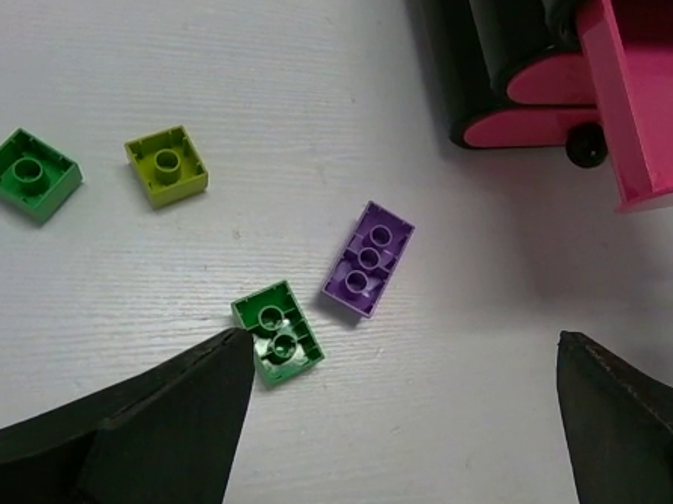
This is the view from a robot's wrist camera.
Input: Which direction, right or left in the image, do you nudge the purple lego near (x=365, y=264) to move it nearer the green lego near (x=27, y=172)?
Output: left
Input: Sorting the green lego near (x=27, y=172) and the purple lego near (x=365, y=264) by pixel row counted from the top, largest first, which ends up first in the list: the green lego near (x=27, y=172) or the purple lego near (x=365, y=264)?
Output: the purple lego
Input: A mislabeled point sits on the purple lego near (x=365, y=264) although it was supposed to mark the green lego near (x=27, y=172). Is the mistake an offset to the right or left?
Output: right
